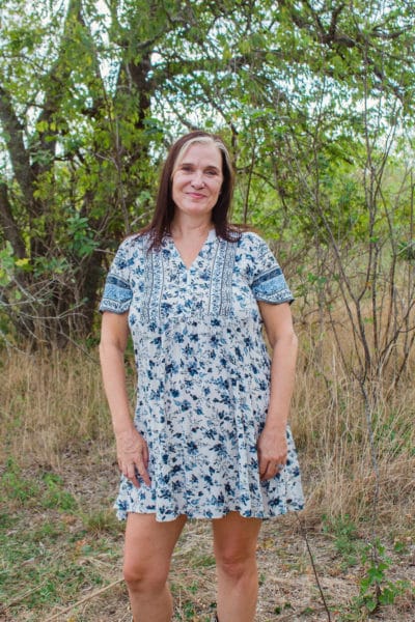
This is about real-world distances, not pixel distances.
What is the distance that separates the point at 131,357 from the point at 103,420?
1.21 m

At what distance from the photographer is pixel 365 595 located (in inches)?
114

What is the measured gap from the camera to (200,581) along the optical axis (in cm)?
313

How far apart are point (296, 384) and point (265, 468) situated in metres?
2.73

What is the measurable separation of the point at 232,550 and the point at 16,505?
7.15ft

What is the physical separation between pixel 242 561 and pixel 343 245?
11.5 ft

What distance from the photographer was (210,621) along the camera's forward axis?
9.37ft

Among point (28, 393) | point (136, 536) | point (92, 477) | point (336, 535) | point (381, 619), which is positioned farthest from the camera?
point (28, 393)

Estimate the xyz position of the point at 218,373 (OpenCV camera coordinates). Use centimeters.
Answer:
(3, 19, 211)

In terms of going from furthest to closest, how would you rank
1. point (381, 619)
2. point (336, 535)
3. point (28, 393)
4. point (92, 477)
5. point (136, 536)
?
point (28, 393) > point (92, 477) > point (336, 535) > point (381, 619) > point (136, 536)

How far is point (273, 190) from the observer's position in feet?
18.2

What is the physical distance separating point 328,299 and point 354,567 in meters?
2.75

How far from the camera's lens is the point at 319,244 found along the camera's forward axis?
508 centimetres

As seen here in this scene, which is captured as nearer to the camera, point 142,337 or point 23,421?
point 142,337

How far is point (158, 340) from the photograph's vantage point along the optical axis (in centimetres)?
213

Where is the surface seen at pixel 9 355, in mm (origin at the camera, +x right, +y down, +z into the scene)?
(-1701, 380, 6086)

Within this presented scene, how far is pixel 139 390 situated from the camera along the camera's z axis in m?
2.19

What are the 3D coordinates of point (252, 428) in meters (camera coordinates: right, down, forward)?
(0.14, 0.36, 2.14)

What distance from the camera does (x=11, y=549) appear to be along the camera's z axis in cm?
351

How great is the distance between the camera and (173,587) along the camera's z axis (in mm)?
3080

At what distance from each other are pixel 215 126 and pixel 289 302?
3155mm

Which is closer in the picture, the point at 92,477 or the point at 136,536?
the point at 136,536

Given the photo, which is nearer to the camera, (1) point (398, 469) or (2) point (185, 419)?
(2) point (185, 419)
